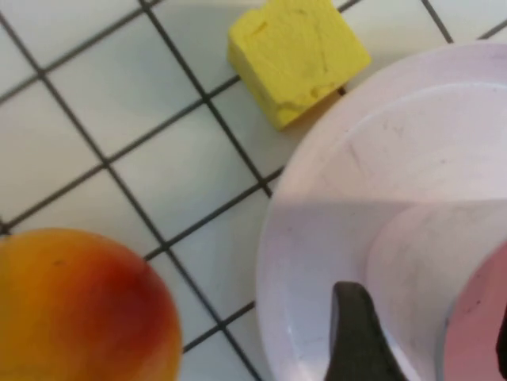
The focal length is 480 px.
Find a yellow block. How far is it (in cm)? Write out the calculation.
Position in the image: (297, 55)
Edge pixels: (245, 84), (342, 16)
Size in the image = √((342 - 245)² + (84 - 16)²) = 118 px
Real size ≈ 5.1 cm
Distance = focal length · real size / size in the image = 480 · 5.1 / 118 = 20.7 cm
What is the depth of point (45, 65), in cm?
22.4
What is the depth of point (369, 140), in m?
0.228
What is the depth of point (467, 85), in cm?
22.8
